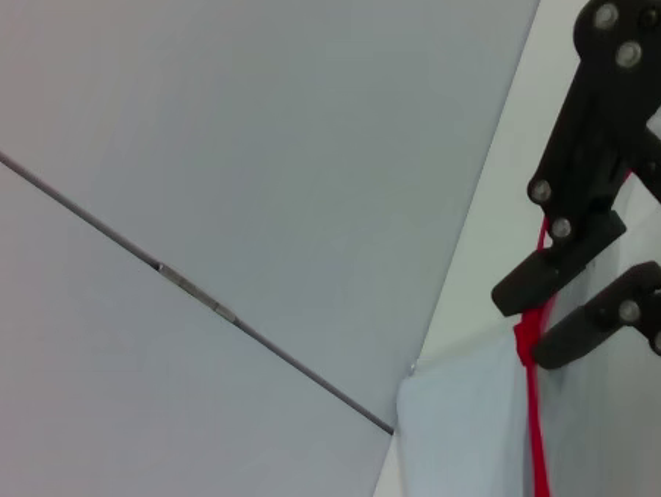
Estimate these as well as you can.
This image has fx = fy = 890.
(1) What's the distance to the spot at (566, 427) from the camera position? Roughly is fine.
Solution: 15 inches or so.
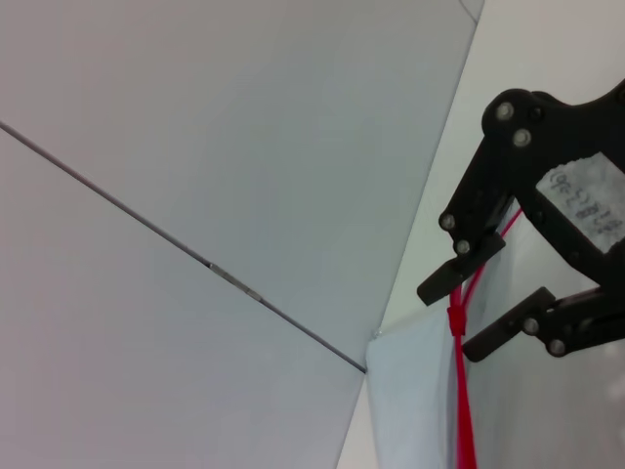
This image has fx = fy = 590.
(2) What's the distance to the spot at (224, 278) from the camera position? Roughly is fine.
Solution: 15 inches or so.
